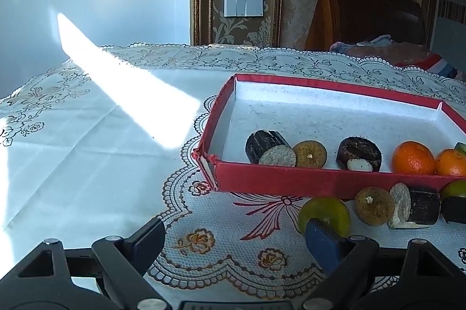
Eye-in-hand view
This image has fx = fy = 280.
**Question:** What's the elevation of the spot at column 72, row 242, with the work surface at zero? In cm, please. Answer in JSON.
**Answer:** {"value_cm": 0.0}

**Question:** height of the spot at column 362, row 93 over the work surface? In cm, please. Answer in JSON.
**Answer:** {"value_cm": 2.5}

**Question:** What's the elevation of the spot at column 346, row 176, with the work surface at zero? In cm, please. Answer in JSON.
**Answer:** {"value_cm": 2.8}

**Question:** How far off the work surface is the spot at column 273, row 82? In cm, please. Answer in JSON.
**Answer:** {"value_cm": 2.7}

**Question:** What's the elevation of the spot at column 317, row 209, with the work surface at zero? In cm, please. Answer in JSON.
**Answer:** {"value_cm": 2.3}

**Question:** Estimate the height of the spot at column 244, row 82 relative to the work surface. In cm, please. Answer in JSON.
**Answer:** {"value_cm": 2.4}

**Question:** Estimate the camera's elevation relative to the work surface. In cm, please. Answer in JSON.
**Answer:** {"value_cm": 14.1}

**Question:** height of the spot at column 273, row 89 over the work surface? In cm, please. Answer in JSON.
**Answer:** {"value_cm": 1.8}

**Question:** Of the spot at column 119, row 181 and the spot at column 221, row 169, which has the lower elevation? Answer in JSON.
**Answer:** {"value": "spot at column 119, row 181"}

